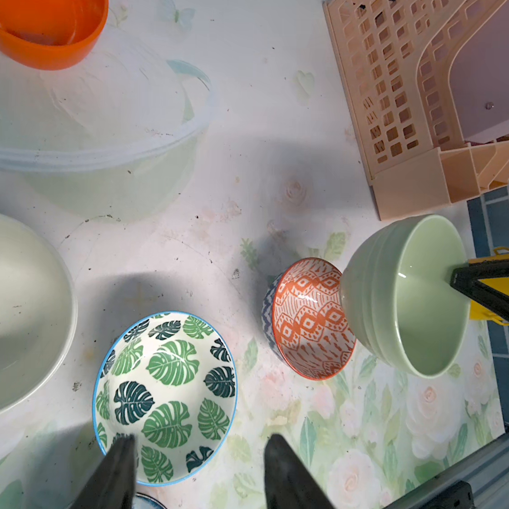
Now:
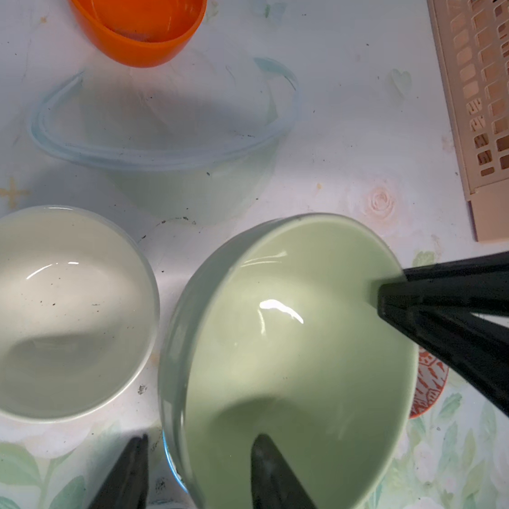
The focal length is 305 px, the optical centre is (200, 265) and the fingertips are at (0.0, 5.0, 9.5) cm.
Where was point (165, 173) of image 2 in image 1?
[85, 173]
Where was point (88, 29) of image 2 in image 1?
out of view
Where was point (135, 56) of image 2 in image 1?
[43, 59]
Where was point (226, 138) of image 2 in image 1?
[144, 137]
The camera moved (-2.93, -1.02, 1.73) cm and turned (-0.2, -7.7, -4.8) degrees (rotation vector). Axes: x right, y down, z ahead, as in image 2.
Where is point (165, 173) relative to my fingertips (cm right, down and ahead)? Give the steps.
In image 1: (85, 173)
Lens distortion: small
With the camera's turn undone = (85, 173) rotated by (0.2, 7.7, 4.8) degrees = (137, 168)
Disparity in x = 137 - 165 = -28 px
Pixels from centre = 137 - 200 = -63 px
Depth = (focal length * move right - pixels from centre * move ahead) / disparity = (305 * (-2.93) - (-63) * 1.73) / (-28) = (-893.65 - (-108.99)) / (-28) = -784.66 / (-28) = 28.0 cm
Right of the camera ~ -3.2 cm
Down from the camera ~ -7.9 cm
Offset = (right, down, depth) - fingertips = (-3.2, -7.9, 28.0) - (0.0, 5.0, 9.5) = (-3.2, -12.9, 18.5) cm
Between the fingers? no
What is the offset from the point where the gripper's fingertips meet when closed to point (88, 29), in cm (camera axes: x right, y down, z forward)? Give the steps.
In image 1: out of view, so can't triangulate
Estimated depth ~ 23.0 cm
Right of the camera ~ -8.4 cm
Down from the camera ~ -16.7 cm
Offset = (right, down, depth) - fingertips = (-8.4, -16.7, 23.0) - (0.0, 5.0, 9.5) = (-8.4, -21.7, 13.5) cm
Between the fingers? no
